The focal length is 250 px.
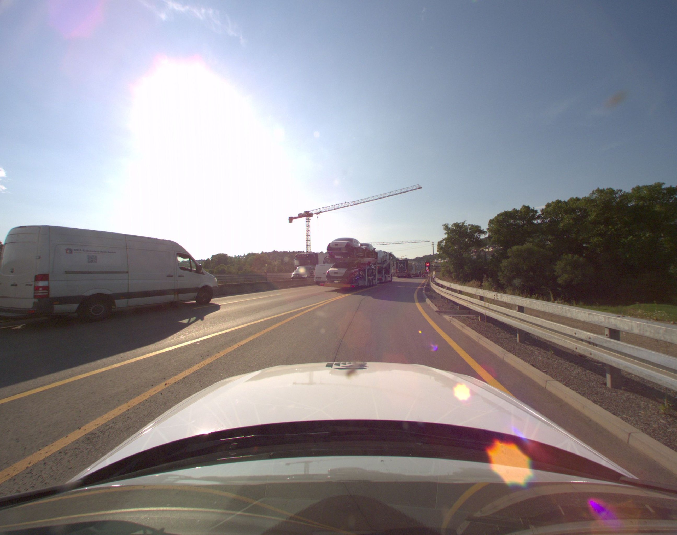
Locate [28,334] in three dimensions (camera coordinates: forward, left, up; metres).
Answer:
(5.89, 7.33, -1.58)

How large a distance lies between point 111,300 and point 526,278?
94.9 metres

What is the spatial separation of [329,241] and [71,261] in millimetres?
12286

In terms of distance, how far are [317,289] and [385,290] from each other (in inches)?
190

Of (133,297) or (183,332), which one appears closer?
(183,332)

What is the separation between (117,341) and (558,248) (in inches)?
3950

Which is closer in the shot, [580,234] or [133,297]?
[133,297]

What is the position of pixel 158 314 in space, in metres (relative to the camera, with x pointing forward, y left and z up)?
(8.38, 6.11, -1.59)

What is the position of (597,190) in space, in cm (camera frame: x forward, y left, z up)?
(6920, -6946, 2033)

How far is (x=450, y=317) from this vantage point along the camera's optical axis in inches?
287

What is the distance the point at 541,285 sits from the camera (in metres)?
74.5

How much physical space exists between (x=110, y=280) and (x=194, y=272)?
2758 millimetres

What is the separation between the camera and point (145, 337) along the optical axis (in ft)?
18.2

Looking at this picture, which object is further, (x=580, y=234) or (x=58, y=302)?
(x=580, y=234)

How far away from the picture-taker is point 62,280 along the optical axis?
6448 millimetres

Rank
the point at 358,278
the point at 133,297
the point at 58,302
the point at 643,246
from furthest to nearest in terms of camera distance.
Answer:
the point at 643,246 → the point at 358,278 → the point at 133,297 → the point at 58,302

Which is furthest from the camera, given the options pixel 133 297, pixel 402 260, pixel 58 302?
pixel 402 260

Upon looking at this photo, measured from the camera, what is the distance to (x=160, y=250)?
29.3 ft

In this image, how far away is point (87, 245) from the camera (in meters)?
6.99

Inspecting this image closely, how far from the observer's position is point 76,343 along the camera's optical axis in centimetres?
512

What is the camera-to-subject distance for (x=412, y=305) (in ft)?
33.8

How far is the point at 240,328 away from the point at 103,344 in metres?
2.56

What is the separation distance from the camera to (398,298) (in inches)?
518
